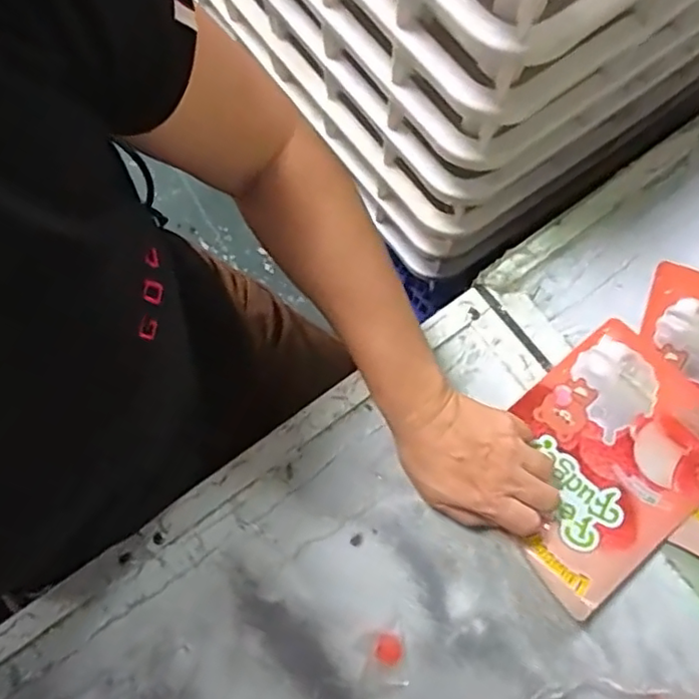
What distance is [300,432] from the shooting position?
0.516 meters

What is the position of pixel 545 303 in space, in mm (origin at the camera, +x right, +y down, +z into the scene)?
(178, -42, 557)

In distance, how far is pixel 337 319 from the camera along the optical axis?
0.444 meters

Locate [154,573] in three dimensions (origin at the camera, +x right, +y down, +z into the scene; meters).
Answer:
(-0.156, 0.179, 0.481)

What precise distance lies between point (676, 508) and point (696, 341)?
149 mm

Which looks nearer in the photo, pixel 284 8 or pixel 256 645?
pixel 256 645

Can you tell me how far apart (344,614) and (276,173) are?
332mm

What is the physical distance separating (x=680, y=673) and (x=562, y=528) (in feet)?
0.452

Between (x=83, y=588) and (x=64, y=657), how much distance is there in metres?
0.051

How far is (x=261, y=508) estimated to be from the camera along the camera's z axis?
1.641ft

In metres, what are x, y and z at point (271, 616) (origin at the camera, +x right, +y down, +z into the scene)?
(-0.062, 0.210, 0.472)

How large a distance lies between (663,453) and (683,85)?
0.420 m

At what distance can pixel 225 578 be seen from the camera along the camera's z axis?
48.3cm

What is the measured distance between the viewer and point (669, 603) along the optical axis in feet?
1.572

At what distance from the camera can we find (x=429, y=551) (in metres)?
0.491

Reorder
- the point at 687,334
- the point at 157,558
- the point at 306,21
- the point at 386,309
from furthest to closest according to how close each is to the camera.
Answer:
1. the point at 306,21
2. the point at 687,334
3. the point at 157,558
4. the point at 386,309

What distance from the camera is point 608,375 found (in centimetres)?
52.0

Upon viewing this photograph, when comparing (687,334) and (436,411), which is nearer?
(436,411)

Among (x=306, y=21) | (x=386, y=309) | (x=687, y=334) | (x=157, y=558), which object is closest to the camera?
(x=386, y=309)

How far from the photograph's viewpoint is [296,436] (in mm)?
516

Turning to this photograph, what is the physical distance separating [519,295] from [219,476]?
31.1 centimetres

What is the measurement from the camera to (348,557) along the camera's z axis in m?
0.489

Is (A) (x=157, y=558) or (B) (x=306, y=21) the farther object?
(B) (x=306, y=21)
